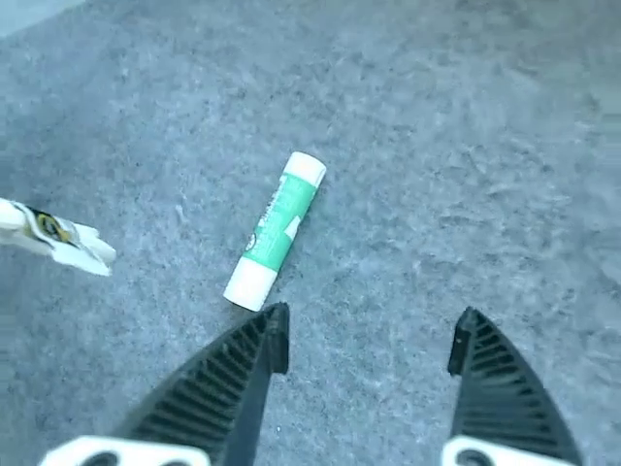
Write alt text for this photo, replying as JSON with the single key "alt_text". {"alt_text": "Green and white glue stick on a grey surface, with a crumpled white item to the left and dark gripper jaws below"}
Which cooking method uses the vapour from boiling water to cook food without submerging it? Steaming cooks food with the vapour from boiling water.
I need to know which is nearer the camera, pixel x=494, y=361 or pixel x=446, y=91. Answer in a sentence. Between pixel x=446, y=91 and pixel x=494, y=361, the nearer to the camera turns out to be pixel x=494, y=361.
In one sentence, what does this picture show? A green and white glue stick lies on a mottled grey surface in front of two dark gripper jaws, with a crumpled white item at the left edge.
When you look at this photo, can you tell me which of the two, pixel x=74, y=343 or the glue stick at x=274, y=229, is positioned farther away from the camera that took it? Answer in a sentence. For pixel x=74, y=343 versus the glue stick at x=274, y=229, the deeper object is pixel x=74, y=343.
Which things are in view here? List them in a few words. glue stick, crumpled white item, gripper jaws, grey surface
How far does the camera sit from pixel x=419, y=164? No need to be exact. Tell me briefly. The scene depth at pixel x=419, y=164 is 22 cm.
